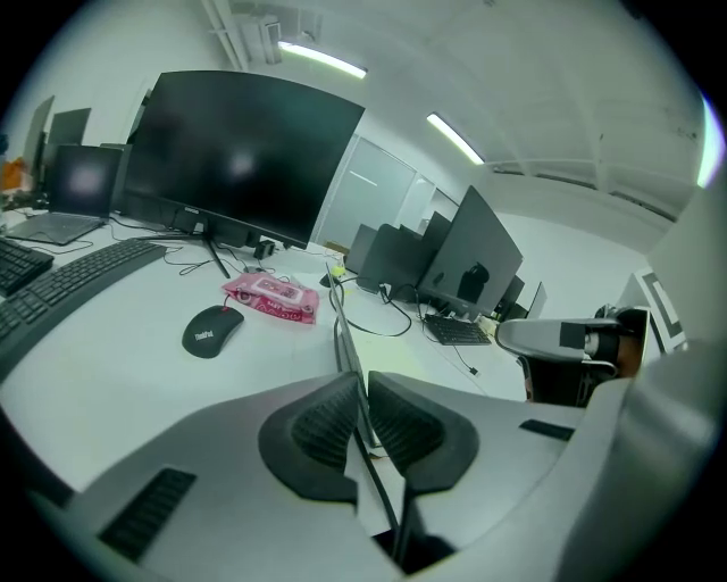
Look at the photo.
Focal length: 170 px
The distance between the camera and point (337, 172) comes out to 263.9 centimetres.
Measured from the camera, point (484, 257) is 58.9 centimetres away.
By my estimate, point (383, 255) is 60.1 centimetres from the camera.
Comparing point (266, 323) and point (501, 314), the more distant object is point (501, 314).
Point (381, 283) is at a depth of 64.6 centimetres.
The distance from the camera to point (425, 175) is 306.5 centimetres.
